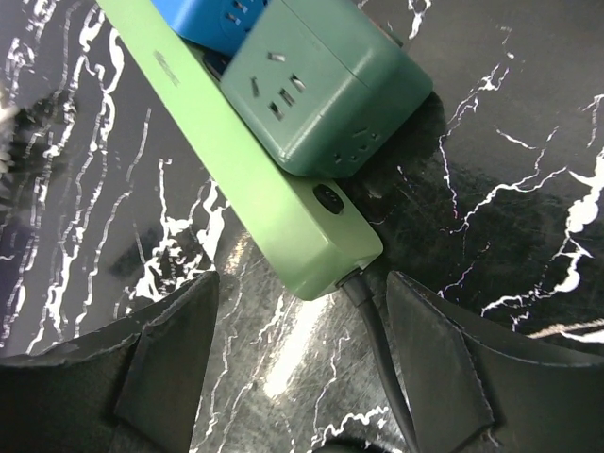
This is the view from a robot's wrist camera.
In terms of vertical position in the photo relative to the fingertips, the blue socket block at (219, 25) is further up.
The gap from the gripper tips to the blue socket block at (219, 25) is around 0.12 meters.
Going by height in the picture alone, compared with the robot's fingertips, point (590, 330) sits lower.
